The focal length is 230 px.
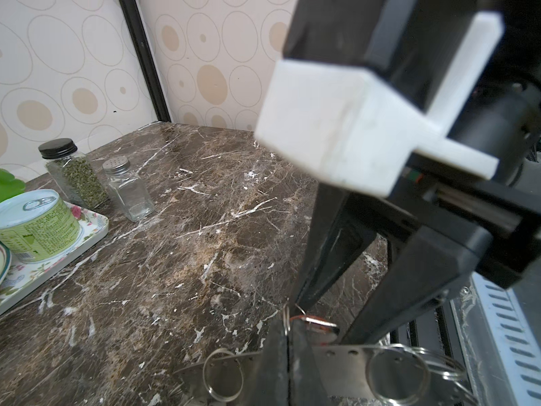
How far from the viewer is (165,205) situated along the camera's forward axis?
411 millimetres

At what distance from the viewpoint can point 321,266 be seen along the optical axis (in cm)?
12.9

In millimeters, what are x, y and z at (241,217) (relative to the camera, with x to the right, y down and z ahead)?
(-45, 22, 372)

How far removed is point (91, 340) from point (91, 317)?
0.03 m

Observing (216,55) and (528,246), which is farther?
(216,55)

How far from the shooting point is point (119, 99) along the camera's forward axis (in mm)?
693

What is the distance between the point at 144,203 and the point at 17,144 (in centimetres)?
37.9

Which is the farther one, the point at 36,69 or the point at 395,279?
the point at 36,69

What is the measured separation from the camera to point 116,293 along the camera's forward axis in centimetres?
28.4

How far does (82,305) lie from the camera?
27.5 centimetres

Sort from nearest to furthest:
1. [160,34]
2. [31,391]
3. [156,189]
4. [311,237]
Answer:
1. [311,237]
2. [31,391]
3. [156,189]
4. [160,34]

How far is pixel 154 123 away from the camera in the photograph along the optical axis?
0.74m

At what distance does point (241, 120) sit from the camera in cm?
73.3

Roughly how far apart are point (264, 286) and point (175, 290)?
0.348 feet

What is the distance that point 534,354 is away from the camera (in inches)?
7.67

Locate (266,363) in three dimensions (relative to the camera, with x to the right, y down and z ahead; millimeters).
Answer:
(-1, 46, 70)

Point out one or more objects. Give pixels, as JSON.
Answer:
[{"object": "keyring", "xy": [322, 323]}]

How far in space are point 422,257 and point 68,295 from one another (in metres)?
0.37
